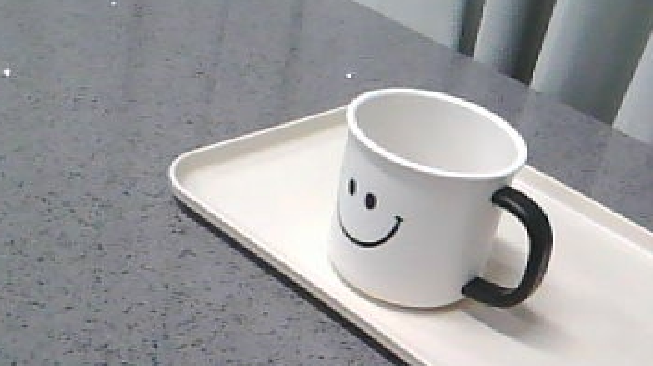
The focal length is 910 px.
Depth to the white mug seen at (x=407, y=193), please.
43.0 cm or so.
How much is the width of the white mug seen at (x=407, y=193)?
10.5 cm
